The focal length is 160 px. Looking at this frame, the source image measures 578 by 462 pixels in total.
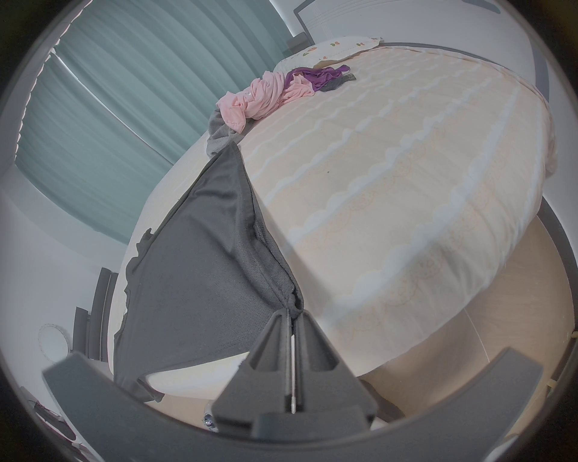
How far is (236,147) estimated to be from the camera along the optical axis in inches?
13.59

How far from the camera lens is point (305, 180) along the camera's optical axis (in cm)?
18.4

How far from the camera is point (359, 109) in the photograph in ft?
0.671

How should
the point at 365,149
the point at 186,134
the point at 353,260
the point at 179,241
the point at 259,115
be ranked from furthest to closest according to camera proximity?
the point at 186,134
the point at 259,115
the point at 179,241
the point at 365,149
the point at 353,260

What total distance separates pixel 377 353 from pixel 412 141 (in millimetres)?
204

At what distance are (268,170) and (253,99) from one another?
294mm

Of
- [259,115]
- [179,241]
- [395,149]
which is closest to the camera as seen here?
[395,149]

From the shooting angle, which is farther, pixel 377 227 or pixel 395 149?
pixel 395 149

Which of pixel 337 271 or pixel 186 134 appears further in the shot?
pixel 186 134

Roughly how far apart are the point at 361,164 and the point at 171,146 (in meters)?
1.799

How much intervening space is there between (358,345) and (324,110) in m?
0.359

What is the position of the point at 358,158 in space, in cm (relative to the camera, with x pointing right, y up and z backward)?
(7.9, 8.4, -15.9)

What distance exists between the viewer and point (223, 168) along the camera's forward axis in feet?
0.998

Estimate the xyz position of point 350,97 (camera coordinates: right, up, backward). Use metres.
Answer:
(0.123, 0.266, -0.238)

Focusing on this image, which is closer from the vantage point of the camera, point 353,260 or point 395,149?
point 353,260

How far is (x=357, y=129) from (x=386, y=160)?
82 millimetres

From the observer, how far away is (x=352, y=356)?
8.6cm

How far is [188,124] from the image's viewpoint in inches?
44.54

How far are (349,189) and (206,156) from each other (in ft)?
1.789

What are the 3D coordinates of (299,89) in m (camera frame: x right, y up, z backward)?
(0.032, 0.407, -0.350)

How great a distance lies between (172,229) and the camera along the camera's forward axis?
0.982 feet

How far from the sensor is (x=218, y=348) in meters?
0.127

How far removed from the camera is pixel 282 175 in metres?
0.210
